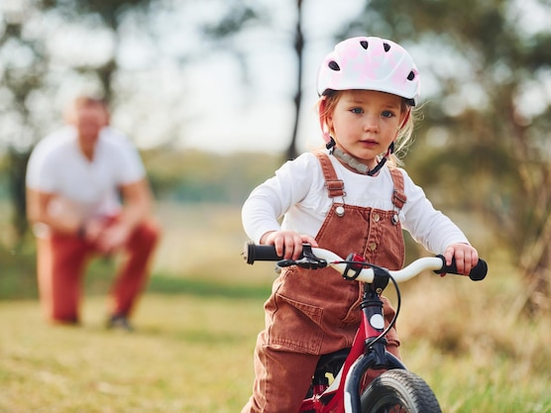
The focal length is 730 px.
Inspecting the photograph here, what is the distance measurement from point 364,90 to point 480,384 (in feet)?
6.95

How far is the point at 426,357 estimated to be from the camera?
4.71 meters

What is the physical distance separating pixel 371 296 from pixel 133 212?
15.9 ft

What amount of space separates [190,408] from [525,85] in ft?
30.5

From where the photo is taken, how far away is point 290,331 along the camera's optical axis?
8.06 ft

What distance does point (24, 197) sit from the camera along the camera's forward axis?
13726 millimetres

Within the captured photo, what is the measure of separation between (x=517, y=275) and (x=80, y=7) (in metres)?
9.19

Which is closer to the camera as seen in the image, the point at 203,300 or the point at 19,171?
the point at 203,300

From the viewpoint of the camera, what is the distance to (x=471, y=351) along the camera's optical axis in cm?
497

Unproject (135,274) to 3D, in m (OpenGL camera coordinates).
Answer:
(-1.36, -0.66, -7.03)

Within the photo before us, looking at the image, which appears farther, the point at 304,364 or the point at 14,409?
the point at 14,409

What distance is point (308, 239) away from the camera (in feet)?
6.92

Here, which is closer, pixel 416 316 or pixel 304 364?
pixel 304 364

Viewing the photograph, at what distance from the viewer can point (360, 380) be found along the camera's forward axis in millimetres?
2238

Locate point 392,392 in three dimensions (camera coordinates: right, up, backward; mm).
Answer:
(339, -538, -2098)

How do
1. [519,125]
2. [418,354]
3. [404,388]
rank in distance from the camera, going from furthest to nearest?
[519,125] → [418,354] → [404,388]

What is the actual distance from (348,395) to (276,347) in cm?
34

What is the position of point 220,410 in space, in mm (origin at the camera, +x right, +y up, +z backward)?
(-284, -1052, -3742)

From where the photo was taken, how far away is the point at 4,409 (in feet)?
11.7

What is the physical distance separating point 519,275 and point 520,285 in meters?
0.31

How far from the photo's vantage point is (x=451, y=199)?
9892 mm

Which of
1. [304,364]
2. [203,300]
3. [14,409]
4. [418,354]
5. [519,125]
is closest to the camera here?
[304,364]

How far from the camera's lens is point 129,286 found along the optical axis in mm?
6936
